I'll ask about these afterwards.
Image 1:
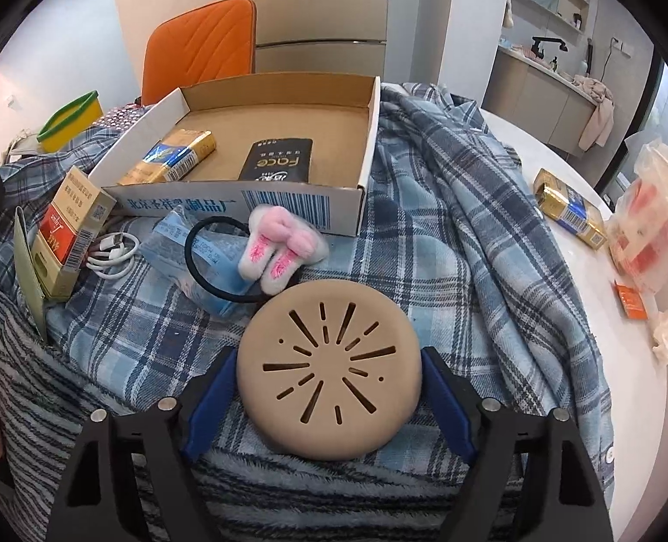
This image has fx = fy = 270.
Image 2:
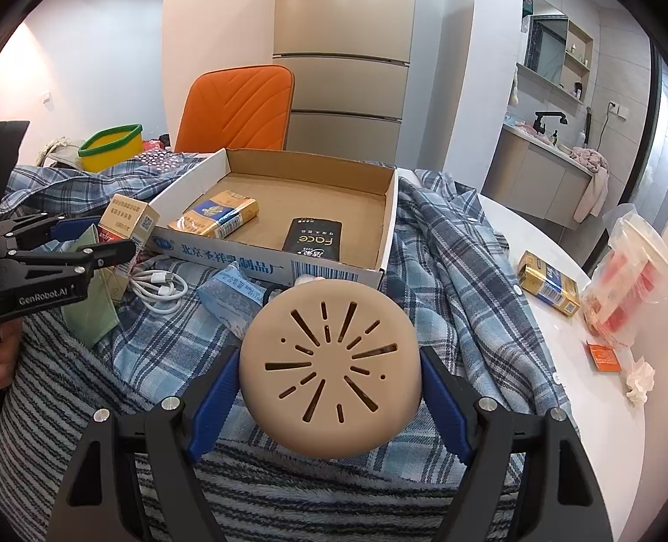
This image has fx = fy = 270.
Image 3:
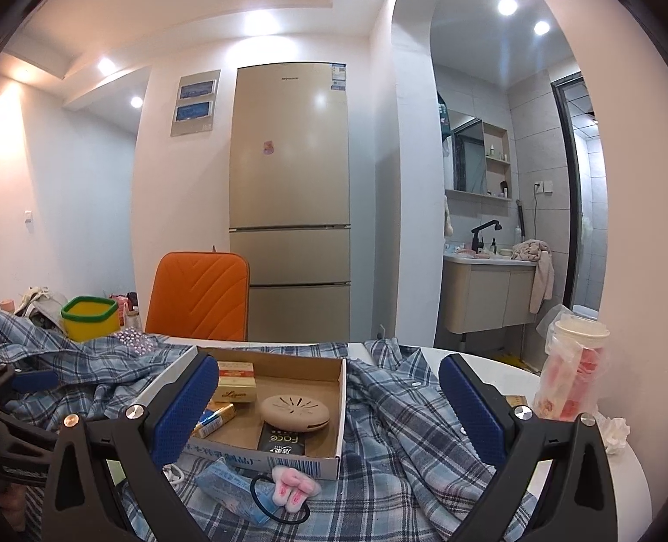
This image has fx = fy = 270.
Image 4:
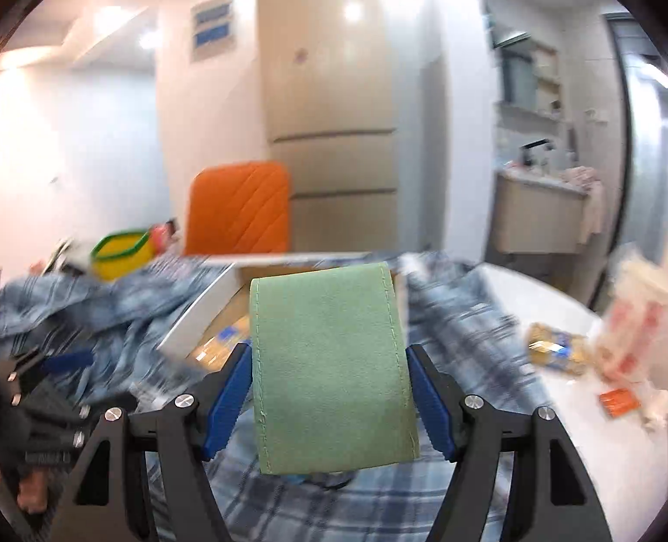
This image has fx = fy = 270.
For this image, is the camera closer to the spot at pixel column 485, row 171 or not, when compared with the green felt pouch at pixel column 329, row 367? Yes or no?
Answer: No
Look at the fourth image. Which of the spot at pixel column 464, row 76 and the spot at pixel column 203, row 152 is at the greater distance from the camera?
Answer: spot at pixel column 203, row 152
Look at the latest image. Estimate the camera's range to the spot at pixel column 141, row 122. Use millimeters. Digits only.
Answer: 2204
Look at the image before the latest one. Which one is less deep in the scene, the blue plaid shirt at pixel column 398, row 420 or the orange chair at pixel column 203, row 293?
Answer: blue plaid shirt
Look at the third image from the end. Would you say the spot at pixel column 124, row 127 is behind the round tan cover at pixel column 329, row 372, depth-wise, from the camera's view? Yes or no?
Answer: Yes
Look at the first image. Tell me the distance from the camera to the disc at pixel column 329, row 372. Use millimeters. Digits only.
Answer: 102
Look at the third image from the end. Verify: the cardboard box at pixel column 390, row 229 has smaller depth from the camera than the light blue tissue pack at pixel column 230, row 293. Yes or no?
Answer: No
